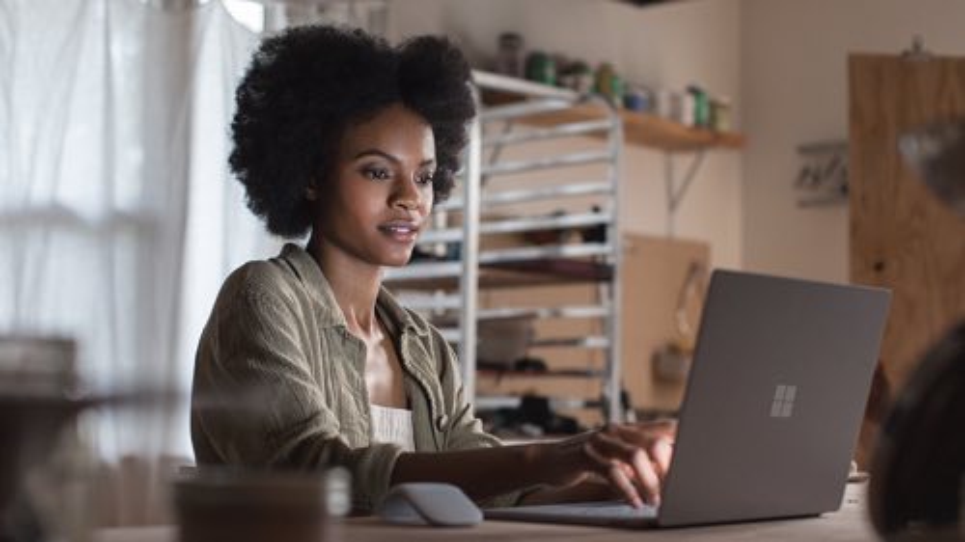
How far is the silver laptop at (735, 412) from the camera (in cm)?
141.4
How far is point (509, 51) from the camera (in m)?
5.01
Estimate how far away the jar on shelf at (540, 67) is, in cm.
505.5
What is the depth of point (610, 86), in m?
5.27
